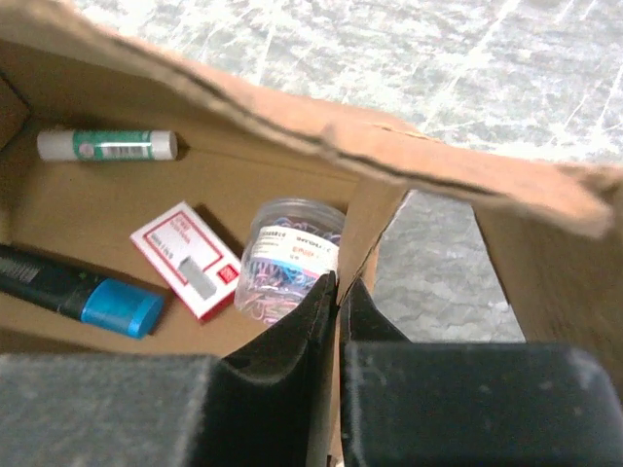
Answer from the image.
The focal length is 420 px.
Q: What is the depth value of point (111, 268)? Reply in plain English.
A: In this image, the depth of point (111, 268) is roughly 27.4 cm.
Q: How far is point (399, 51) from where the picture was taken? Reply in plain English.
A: The z-distance from the camera to point (399, 51) is 33.8 cm.
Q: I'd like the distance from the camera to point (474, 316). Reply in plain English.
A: The distance between the lens and point (474, 316) is 27.1 cm.
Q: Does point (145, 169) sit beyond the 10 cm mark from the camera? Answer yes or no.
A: yes
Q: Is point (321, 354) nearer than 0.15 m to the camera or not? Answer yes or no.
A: yes
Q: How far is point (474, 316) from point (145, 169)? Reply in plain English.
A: As the crow flies, point (474, 316) to point (145, 169) is 24.2 cm.
